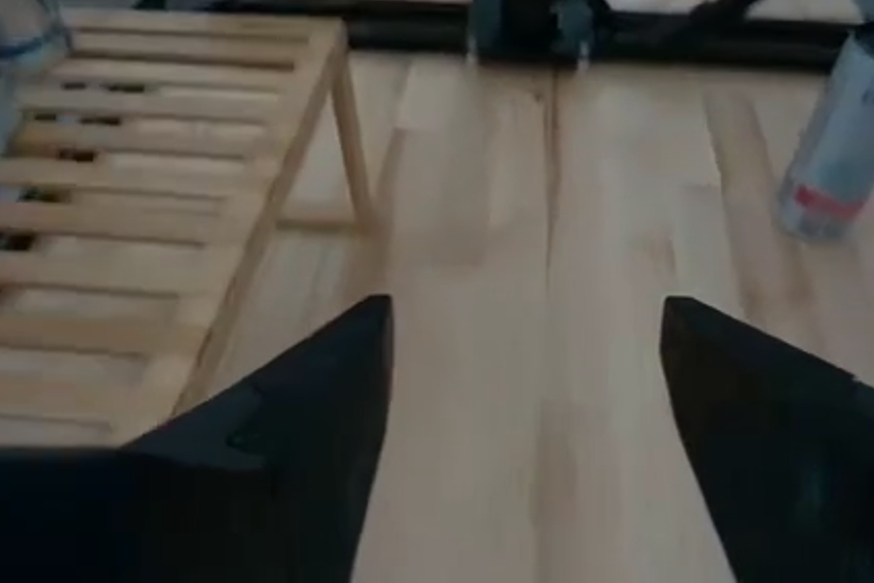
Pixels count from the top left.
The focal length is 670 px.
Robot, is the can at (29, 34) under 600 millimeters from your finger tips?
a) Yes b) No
a)
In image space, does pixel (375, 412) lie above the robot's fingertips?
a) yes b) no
b)
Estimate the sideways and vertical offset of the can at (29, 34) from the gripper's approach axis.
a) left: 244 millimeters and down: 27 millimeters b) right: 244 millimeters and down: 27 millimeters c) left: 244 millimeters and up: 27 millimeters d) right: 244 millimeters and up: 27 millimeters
c)
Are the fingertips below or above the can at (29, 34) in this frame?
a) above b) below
b)
